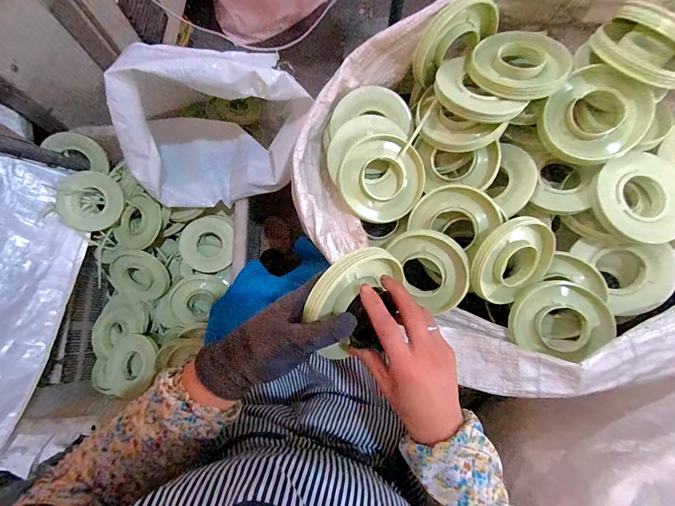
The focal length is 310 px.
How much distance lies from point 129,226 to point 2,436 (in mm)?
439

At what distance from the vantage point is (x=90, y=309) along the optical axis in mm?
742

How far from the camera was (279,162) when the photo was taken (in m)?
0.61

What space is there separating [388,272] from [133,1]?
0.94 metres

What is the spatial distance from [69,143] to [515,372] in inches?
38.57

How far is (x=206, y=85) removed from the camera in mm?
511

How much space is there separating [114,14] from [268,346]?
92.0cm

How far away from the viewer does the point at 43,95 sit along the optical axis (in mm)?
659

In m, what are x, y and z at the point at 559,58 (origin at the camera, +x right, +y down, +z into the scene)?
(0.306, -0.267, 0.432)

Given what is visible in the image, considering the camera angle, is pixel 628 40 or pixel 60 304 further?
pixel 60 304

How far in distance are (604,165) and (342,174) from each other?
1.217ft

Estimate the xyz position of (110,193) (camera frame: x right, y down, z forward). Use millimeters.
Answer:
(-512, -133, 708)

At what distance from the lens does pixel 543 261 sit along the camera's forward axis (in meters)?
0.47

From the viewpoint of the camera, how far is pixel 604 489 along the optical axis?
1.005 ft

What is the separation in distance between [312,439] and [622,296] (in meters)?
0.51

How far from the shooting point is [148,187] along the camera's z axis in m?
0.64

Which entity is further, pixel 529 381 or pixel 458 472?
pixel 529 381

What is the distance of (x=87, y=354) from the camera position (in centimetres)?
72.3

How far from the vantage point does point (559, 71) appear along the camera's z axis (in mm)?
427

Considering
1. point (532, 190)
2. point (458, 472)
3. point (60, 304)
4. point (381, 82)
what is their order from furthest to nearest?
point (60, 304) > point (381, 82) > point (532, 190) > point (458, 472)

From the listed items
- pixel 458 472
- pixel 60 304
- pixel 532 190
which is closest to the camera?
pixel 458 472

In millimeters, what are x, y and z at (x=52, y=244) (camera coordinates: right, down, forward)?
(-612, -18, 675)

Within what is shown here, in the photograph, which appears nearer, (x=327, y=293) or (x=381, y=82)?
(x=327, y=293)
